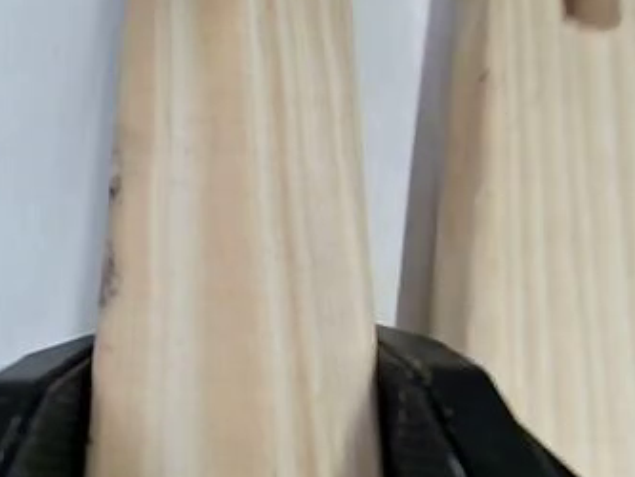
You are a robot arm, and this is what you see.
From where the camera stands, is the spot at pixel [27, 289] or the spot at pixel [67, 432] closer? Answer in JSON.

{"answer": "spot at pixel [67, 432]"}

How much distance separates the camera from the leg at [235, 252]? Give it in inches. Answer in JSON.

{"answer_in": 3.5}

Would the spot at pixel [430, 187] be more than 12in from the camera in this shot? Answer in JSON.

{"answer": false}

Which is farther away in this picture, the spot at pixel [231, 390] or the spot at pixel [94, 31]? Answer in JSON.

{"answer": "spot at pixel [94, 31]"}

Give the depth of the spot at pixel [193, 229] relative to the camera. Give it in inches. Answer in JSON.

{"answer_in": 3.5}

For this image, determine the depth of the spot at pixel [161, 445]. Give it in inches. Answer in JSON.

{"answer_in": 2.9}

